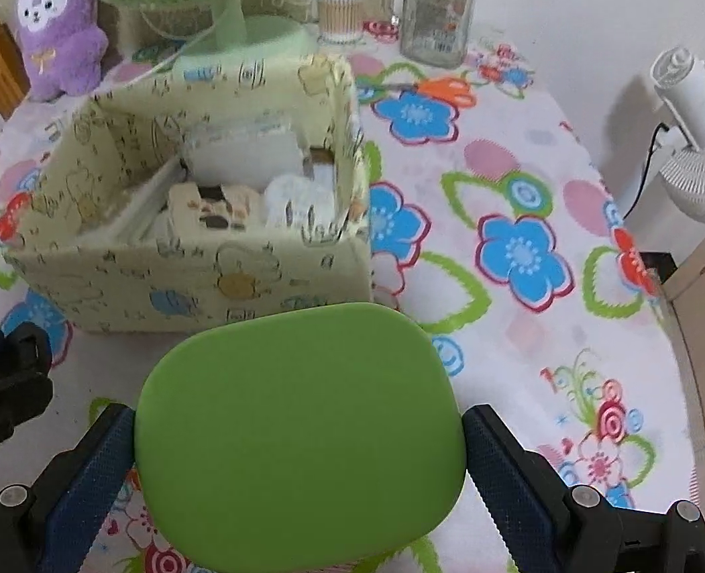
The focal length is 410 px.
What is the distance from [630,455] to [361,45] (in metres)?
0.489

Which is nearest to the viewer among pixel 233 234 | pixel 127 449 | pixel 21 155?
pixel 127 449

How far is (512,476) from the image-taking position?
0.081 meters

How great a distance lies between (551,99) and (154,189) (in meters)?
0.422

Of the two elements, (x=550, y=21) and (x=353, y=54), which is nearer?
(x=353, y=54)

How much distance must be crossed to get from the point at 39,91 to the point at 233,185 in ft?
1.288

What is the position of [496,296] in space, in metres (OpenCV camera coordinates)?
(0.098, 0.007, 0.270)

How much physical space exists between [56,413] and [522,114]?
48.9 centimetres

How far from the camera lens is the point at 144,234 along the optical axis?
243mm

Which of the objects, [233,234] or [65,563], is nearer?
[65,563]

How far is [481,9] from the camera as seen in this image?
1.563ft

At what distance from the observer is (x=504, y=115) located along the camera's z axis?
37.6 centimetres

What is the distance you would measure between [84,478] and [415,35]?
468 mm

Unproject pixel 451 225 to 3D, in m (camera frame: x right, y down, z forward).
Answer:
(0.074, -0.045, 0.300)

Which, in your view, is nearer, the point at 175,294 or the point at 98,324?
the point at 175,294

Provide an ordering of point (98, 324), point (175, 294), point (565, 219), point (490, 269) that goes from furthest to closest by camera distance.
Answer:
point (565, 219)
point (490, 269)
point (98, 324)
point (175, 294)

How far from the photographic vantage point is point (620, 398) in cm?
23.4

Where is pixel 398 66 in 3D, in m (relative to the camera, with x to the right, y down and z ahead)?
(0.058, -0.244, 0.414)

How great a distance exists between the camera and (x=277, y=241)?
170mm

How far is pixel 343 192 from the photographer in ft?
0.751

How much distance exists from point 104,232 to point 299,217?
123 mm

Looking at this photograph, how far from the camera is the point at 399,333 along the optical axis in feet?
0.388

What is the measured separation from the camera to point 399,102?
37.6cm
